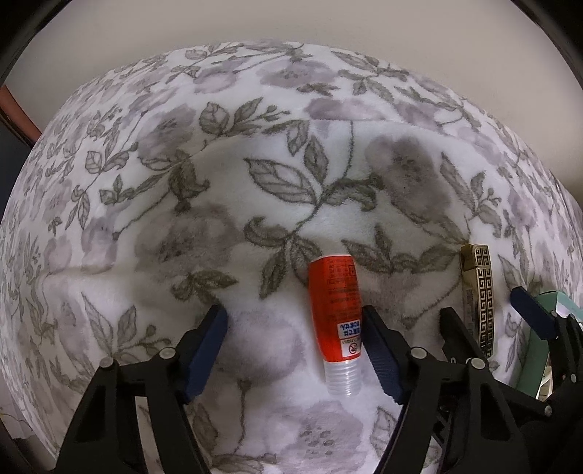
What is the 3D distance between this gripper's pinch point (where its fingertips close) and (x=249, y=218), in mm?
60

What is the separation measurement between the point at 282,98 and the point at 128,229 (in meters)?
0.164

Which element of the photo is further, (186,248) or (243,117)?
(243,117)

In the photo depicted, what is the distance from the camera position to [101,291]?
120 mm

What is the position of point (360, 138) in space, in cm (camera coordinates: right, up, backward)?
(5.1, 8.3, -14.6)

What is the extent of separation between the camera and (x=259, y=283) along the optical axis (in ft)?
0.407

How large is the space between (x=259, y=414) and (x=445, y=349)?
11.9 centimetres

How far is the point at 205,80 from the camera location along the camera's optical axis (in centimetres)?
17.6

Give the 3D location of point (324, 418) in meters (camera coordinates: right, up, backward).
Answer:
(0.020, -0.098, -0.103)

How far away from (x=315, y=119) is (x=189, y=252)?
0.447ft

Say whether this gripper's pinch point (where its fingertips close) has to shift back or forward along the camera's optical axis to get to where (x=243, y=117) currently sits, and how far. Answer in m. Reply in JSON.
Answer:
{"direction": "forward", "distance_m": 0.027}

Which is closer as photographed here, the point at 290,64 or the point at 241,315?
the point at 241,315

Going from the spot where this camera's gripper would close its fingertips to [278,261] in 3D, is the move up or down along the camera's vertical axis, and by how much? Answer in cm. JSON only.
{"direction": "up", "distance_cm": 2.9}

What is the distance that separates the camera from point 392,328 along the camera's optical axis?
11.7 centimetres

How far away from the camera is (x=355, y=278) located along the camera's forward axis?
11.2 cm

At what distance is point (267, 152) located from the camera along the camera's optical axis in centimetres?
14.6

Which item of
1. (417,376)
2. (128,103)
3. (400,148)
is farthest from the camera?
(128,103)

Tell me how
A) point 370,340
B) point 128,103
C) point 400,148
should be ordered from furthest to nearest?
point 128,103 → point 400,148 → point 370,340

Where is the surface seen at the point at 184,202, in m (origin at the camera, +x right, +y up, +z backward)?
(-0.072, 0.033, -0.138)

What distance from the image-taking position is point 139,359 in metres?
0.111

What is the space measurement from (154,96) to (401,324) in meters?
0.318

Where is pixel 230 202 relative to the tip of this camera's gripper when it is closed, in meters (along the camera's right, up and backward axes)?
(-0.038, 0.065, -0.007)

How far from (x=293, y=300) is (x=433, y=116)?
8.50 inches

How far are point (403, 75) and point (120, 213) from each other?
323 millimetres

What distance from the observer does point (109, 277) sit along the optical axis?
12.3 cm

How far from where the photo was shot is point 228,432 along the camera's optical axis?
100 millimetres
